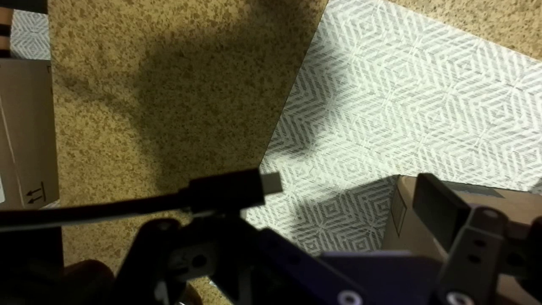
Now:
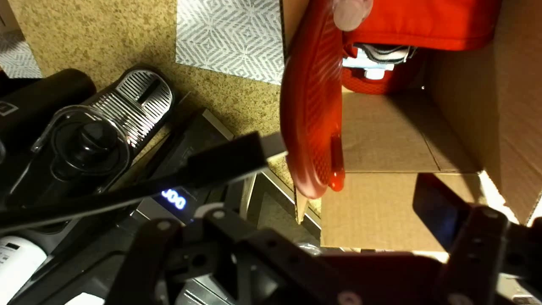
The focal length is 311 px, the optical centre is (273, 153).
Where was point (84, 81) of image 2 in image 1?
[105, 278]
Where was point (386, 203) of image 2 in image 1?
out of view
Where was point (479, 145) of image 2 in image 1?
out of view
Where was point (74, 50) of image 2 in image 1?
[107, 246]
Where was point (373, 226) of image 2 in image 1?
out of view
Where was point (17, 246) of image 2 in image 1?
out of view
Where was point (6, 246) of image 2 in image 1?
out of view
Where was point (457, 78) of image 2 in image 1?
out of view
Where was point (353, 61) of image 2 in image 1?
out of view
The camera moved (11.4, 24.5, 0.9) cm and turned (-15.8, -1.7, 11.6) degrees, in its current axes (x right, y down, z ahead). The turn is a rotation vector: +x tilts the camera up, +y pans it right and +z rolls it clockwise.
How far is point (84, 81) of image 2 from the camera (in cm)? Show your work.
Match in image 1: (105, 278)
Lens distortion: small
Corrected for the turn = (105, 278) rotated by (15.8, 1.7, -11.6) degrees = (147, 212)
Shift in y = 212 - 81 = 131 px
Pixels from centre = 212 - 153 = 59 px
Depth = (focal length * move down - pixels from centre * move ahead) / shift = (311 * 24.5 - 59 * 0.9) / 131 = (7619.5 - 53.1) / 131 = 7566.4 / 131 = 57.8 cm
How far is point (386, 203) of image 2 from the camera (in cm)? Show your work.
Match in image 1: out of view, so can't triangulate
Depth ≈ 31.9 cm
